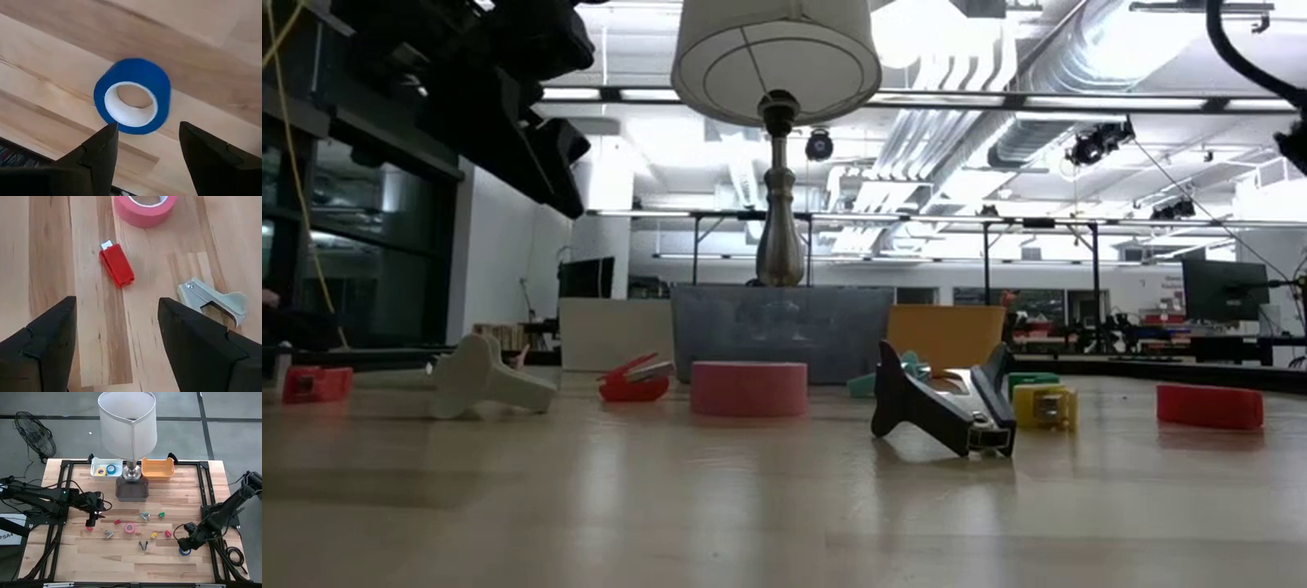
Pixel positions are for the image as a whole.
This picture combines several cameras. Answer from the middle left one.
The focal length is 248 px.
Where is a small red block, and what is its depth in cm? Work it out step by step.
Location: (117, 266)
Edge pixels: (105, 269), (126, 259)
Apparent size = sqrt((126 - 105)**2 + (269 - 259)**2) = 23 px
True size ~ 2.1 cm
Depth = focal length * true size / apparent size = 248 * 2.1 / 23 = 22.6 cm
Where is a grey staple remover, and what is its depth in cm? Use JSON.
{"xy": [213, 296], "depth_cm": 21.3}
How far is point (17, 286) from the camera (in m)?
0.236
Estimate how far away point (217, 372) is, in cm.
6.2
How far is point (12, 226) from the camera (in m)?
0.256
